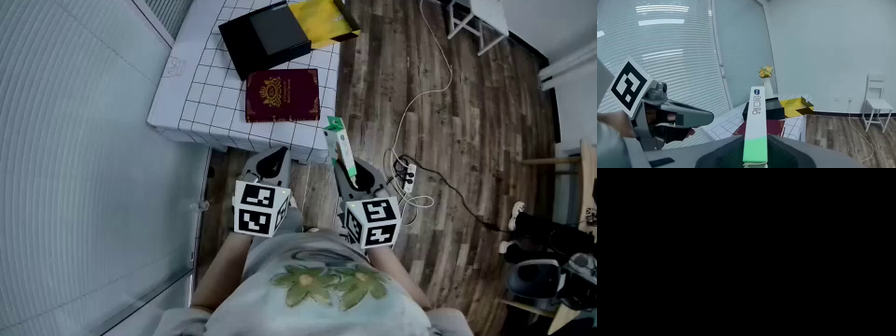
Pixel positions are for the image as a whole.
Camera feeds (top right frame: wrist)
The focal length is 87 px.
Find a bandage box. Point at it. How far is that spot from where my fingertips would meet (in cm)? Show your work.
Where the fingertips would meet: at (751, 132), depth ~ 10.7 cm
Bandage box: at (756, 130), depth ~ 9.7 cm
Forward = object depth - fingertip depth = 9.7 - 10.7 = -1.0 cm
Right of the fingertips ~ 0.7 cm
Down from the fingertips ~ -0.8 cm
Total distance = sqrt(forward**2 + right**2 + down**2) = sqrt((-1.0)**2 + 0.7**2 + (-0.8)**2) = 1.5 cm
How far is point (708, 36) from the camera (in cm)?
65.2
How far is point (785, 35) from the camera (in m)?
1.406
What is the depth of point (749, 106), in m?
0.118
